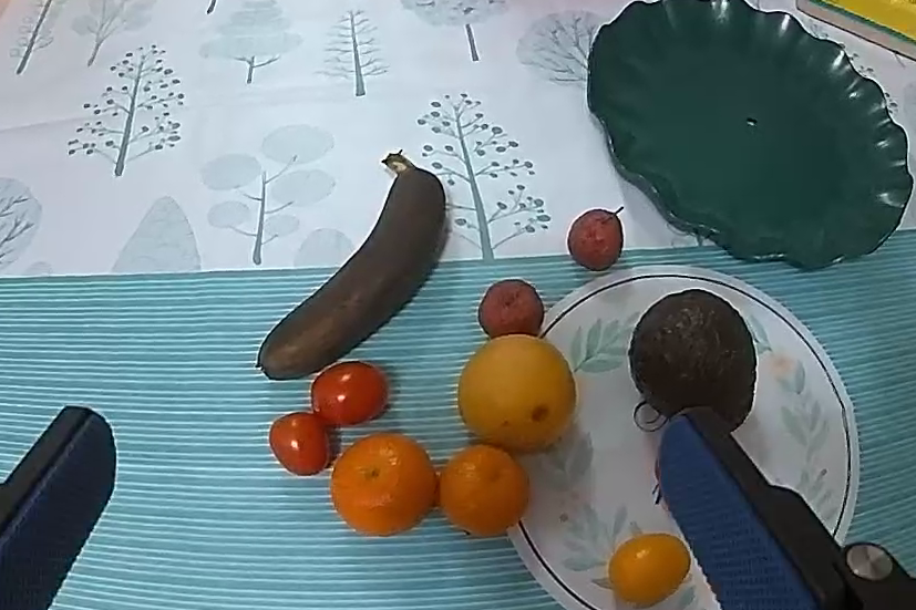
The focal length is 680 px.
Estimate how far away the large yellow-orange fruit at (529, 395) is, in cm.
29.9
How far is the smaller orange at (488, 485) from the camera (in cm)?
28.3
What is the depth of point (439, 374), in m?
0.33
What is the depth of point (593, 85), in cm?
40.1
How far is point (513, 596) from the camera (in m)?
0.26
